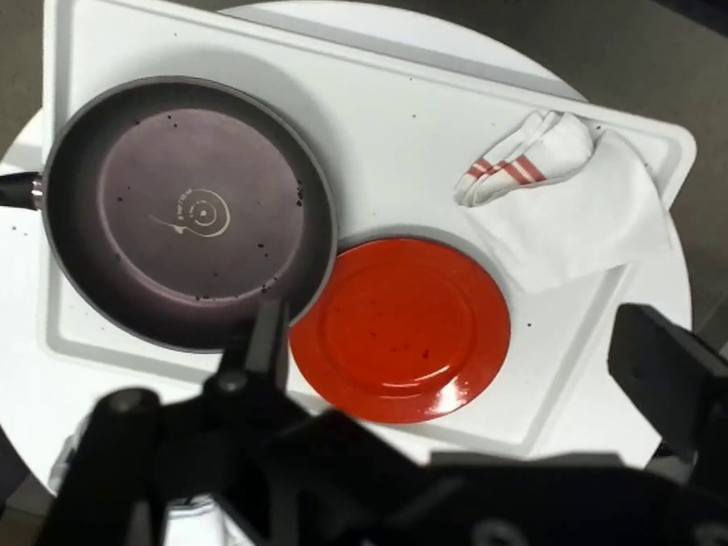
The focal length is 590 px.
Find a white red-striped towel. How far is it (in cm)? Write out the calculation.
Pixel: (558, 199)
Edges: (517, 130), (605, 269)
Span in the image = √((605 - 517)² + (269 - 130)²) = 165 px
Physical span ≈ 18.2 cm
Depth = focal length · physical span / span in the image = 590 · 18.2 / 165 = 65.1 cm
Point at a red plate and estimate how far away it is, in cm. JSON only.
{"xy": [402, 335], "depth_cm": 71.1}
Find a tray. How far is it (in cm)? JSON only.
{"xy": [398, 118], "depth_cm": 61.1}
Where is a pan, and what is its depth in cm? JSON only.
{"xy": [180, 195], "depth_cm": 65.7}
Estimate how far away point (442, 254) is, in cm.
64.7
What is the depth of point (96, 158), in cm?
64.0
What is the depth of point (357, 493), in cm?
8.2
